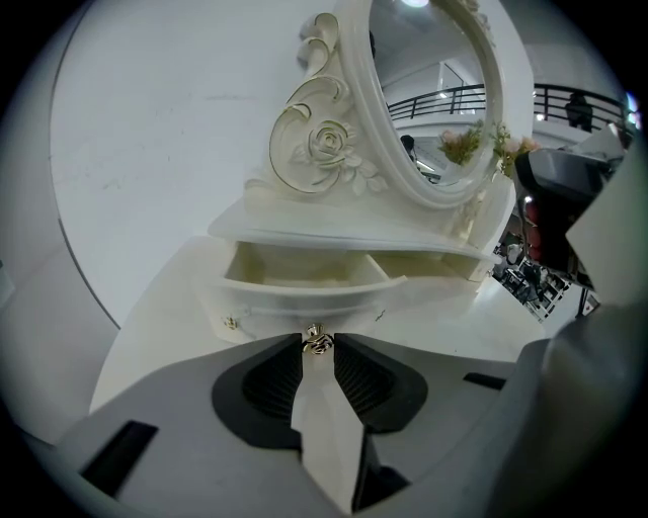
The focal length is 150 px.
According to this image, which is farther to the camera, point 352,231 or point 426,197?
point 426,197

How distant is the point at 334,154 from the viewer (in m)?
0.195

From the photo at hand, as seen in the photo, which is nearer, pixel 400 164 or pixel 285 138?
pixel 285 138

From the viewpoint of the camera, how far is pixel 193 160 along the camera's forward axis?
0.607 ft

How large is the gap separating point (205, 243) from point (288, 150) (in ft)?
0.763

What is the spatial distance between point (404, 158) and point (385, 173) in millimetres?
44

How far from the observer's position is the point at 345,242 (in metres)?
0.148

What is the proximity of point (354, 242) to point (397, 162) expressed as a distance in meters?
0.193

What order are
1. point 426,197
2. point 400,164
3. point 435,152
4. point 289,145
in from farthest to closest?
point 435,152 → point 426,197 → point 400,164 → point 289,145

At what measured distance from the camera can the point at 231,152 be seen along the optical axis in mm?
197

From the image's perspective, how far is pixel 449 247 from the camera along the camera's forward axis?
229 millimetres

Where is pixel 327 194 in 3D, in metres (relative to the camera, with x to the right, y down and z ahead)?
(0.009, -0.108, 0.245)

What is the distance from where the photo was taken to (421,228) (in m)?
0.334

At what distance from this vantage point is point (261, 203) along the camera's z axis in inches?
8.20

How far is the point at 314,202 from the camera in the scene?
248 mm

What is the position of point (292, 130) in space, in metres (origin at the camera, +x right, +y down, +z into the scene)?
(-0.043, -0.182, 0.175)

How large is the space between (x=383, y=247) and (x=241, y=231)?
14.7cm

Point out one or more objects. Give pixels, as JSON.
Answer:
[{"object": "single gold knob", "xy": [317, 341]}]
